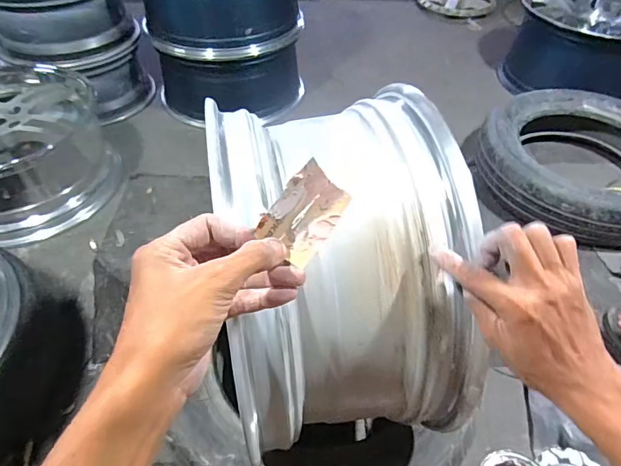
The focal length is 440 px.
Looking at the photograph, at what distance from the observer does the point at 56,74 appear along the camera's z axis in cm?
114.5

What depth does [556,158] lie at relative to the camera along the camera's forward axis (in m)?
1.269

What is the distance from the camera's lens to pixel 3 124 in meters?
1.081

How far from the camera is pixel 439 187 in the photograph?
424mm

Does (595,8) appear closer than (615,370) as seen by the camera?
No

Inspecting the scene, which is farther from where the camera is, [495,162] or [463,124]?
[463,124]

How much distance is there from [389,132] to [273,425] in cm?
32.1

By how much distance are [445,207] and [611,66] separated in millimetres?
1314

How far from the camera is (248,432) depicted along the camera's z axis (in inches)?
15.60

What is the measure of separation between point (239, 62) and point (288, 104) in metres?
0.219

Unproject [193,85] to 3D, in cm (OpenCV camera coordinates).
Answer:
(-38.4, -48.3, 144.5)

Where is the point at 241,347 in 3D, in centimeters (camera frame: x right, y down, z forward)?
(-5.9, 9.8, 37.0)

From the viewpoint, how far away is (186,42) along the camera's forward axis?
134.3 centimetres

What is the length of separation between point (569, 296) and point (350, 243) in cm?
18.3

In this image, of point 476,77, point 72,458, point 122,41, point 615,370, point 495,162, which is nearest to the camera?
point 72,458

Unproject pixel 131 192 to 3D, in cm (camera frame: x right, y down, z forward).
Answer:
(-47.9, -10.7, 116.7)

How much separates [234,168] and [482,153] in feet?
3.020

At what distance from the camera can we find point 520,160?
1048mm

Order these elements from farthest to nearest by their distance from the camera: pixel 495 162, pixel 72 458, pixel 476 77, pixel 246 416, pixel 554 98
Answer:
1. pixel 476 77
2. pixel 554 98
3. pixel 495 162
4. pixel 246 416
5. pixel 72 458

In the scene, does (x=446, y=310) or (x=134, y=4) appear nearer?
(x=446, y=310)

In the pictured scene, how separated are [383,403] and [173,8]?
1254 millimetres

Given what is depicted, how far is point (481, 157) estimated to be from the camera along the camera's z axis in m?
1.158

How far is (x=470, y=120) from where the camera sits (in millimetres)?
1436
